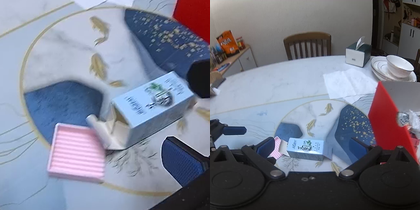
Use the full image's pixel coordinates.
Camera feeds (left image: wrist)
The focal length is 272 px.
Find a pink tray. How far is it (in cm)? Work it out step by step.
Position in the image: (76, 155)
Opposite edges: (51, 149), (105, 156)
Apparent size = √((105 - 51)² + (156 - 149)²) = 54 px
Real size ≈ 4.2 cm
Depth = focal length × real size / apparent size = 272 × 4.2 / 54 = 21.2 cm
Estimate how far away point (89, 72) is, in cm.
26.6
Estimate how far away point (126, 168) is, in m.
0.20
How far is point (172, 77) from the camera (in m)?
0.22
